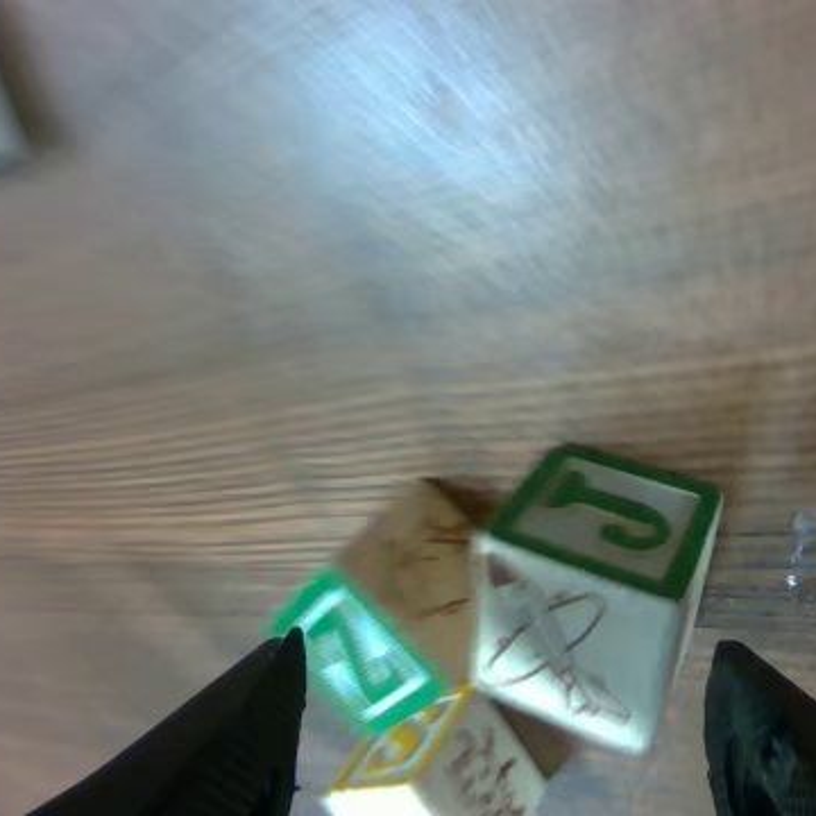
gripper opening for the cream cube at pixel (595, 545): 32mm.
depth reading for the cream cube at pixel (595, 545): 107mm.
